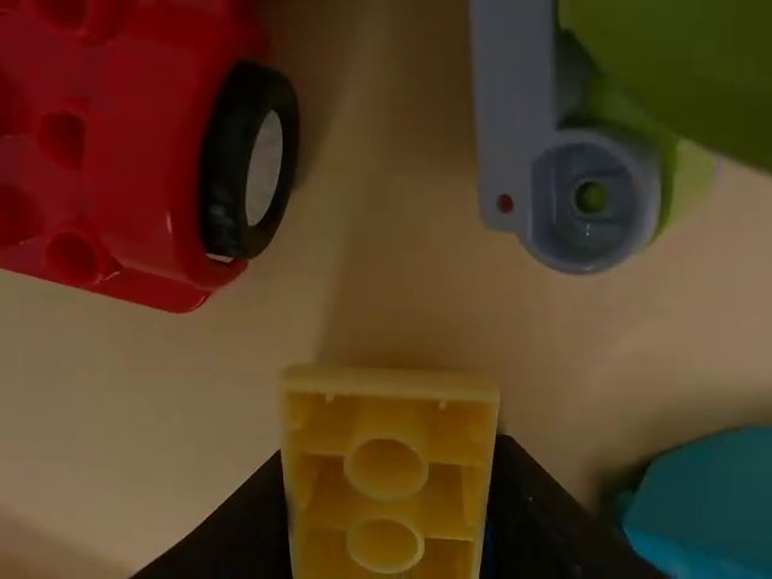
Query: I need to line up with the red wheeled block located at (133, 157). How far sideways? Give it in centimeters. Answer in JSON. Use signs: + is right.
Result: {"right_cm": -3.0}
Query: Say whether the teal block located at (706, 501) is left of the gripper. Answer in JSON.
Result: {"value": false}
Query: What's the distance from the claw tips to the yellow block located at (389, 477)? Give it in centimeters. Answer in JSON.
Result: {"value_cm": 2.0}
